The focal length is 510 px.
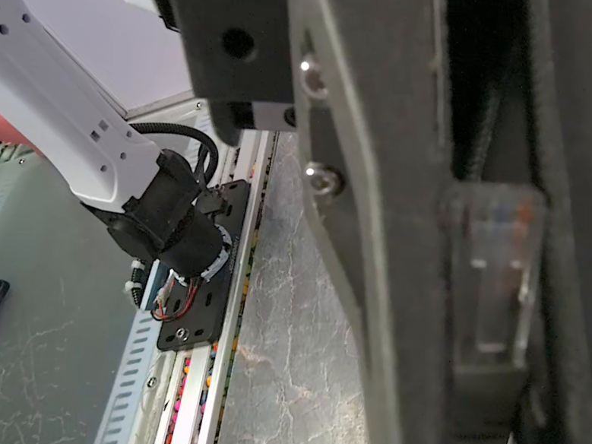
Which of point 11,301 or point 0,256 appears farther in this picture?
point 0,256

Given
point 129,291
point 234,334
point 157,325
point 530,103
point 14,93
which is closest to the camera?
point 530,103

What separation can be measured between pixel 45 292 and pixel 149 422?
27.9cm

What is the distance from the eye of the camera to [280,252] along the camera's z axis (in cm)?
58.3

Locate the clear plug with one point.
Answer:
(492,263)

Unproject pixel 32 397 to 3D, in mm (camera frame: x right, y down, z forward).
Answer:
(-269, 177, 654)

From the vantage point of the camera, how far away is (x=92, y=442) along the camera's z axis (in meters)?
0.574

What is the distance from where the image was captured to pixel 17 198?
92.3cm

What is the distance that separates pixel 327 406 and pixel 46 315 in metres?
0.417

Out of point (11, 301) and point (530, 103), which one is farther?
point (11, 301)

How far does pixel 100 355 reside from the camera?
63.6cm

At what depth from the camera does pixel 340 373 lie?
1.521ft

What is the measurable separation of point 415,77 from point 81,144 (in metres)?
0.420

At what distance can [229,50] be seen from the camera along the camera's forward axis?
10.5cm

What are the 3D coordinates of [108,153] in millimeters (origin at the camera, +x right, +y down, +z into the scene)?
(-140, -51, 462)

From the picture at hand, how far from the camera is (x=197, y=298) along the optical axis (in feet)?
1.957

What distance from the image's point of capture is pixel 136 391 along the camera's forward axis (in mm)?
581

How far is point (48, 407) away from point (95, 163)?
0.992 ft
